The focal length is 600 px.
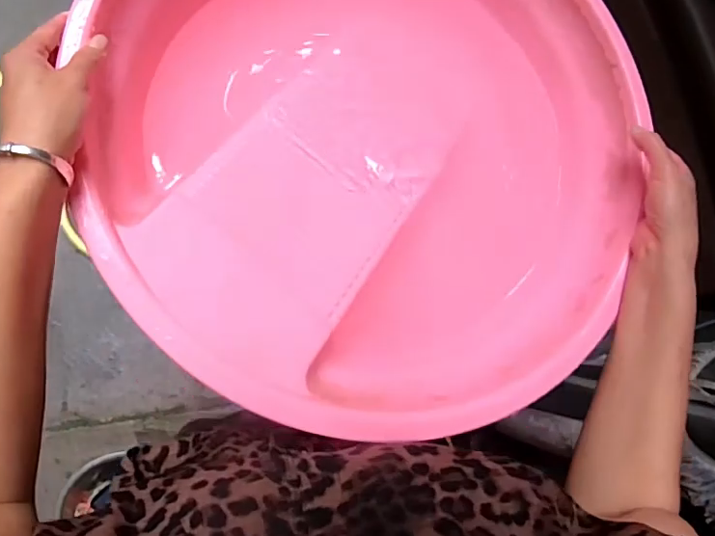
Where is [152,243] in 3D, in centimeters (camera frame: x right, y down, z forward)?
(-13.6, -1.6, 37.7)

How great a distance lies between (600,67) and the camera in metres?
0.508

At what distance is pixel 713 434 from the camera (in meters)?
0.678

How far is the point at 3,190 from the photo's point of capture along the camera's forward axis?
0.962 ft

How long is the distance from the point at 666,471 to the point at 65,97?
498mm

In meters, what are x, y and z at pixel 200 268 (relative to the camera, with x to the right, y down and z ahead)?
(-0.105, 0.000, 0.390)

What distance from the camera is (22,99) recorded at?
306mm

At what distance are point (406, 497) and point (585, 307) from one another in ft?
0.822

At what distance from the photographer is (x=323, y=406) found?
0.394m

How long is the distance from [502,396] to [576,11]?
14.14 inches

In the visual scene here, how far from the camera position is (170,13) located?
461mm

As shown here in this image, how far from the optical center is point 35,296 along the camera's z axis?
1.045 ft

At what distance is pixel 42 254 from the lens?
32.2cm

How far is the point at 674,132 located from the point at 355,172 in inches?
53.05

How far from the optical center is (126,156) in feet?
1.373

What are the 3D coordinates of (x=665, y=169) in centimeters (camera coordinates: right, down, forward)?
(24.9, -7.5, 42.4)
